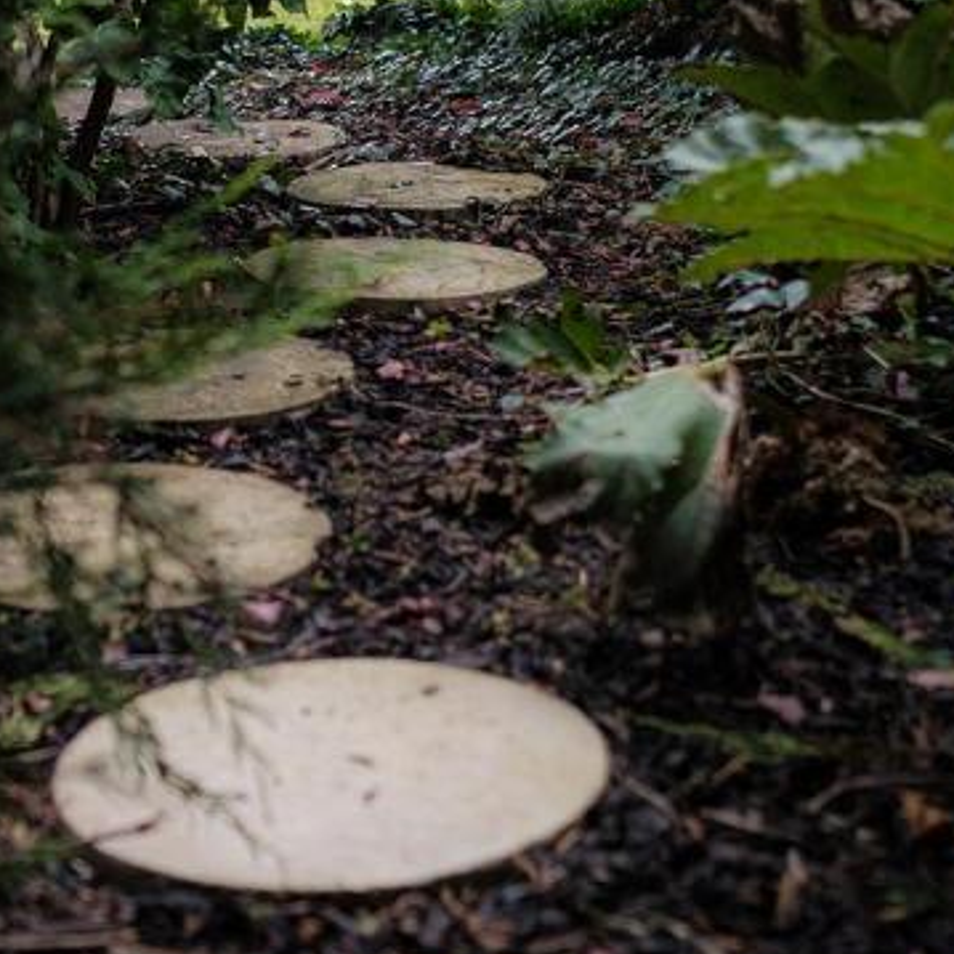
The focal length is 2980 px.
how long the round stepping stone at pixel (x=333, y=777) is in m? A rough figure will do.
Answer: ~0.4 m
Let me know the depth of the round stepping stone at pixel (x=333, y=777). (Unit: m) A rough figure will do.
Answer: ~2.4 m
